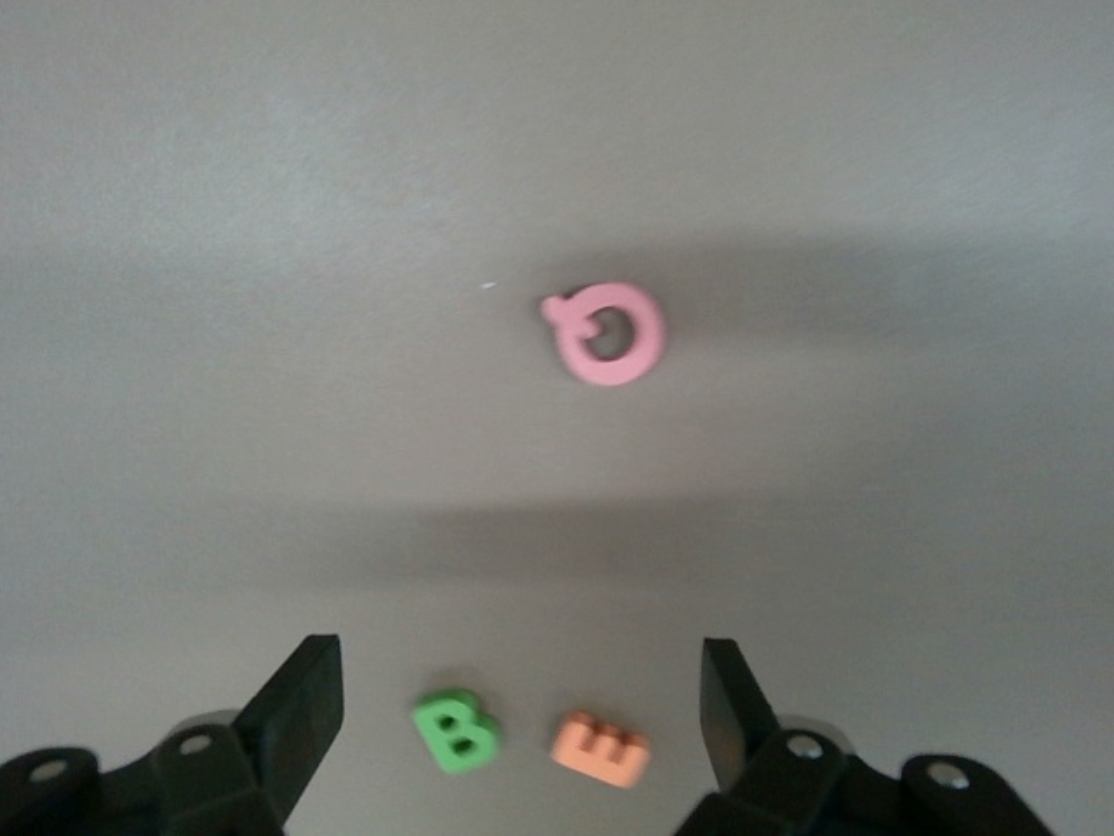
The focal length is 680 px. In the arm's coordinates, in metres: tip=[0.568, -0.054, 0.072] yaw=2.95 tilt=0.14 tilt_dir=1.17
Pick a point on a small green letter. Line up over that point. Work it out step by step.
Small green letter: pixel (462, 735)
Where the gripper would land: (540, 548)
Offset right in the image ≈ -0.031 m
Offset up in the image ≈ -0.075 m
Image right, in the arm's axes = (cos(yaw), sin(yaw)) = (cos(2.95), sin(2.95)) = (-0.982, 0.190)
Image up, in the arm's axes = (-sin(yaw), cos(yaw)) = (-0.190, -0.982)
Move = offset right × image right + offset up × image up = -0.031 × (-0.982, 0.190) + (-0.075) × (-0.190, -0.982) = (0.045, 0.068) m
Target = tip + move = (0.568, -0.054) + (0.045, 0.068) = (0.613, 0.014) m
Length of the move = √(0.045² + 0.068²) = 0.082 m
Lined up already (within 0.02 m)? 0.082 ≥ 0.02, so no
